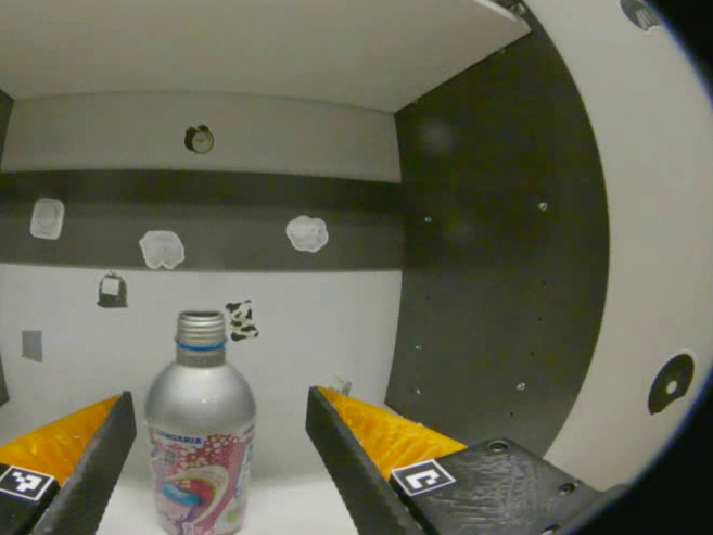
Could you work out the distance between the point at [2, 51] and the bottle seen at [200, 441] in centimeters? Round it. Tell me briefly.
Approximately 37 cm.
Which is nearer to us in this shot, the point at [147, 104] or the bottle seen at [200, 441]? Answer in a sentence.
The bottle seen at [200, 441] is nearer the lens.
Check if the point at [302, 30] is closer to camera than the point at [431, 49]. (Y/N)
Y
Estimate the camera's range to the point at [49, 135]. (Unit: centimeters) Round it. Tell me briefly.
23 cm from the camera.
Distance from camera: which is greater, the point at [2, 51] or the point at [84, 294]? Answer in a sentence.
The point at [84, 294] is more distant.
What's the distance from my viewpoint to the point at [500, 325] in centimeters? Round it. Tell me briefly.
Somewhere near 28 cm.
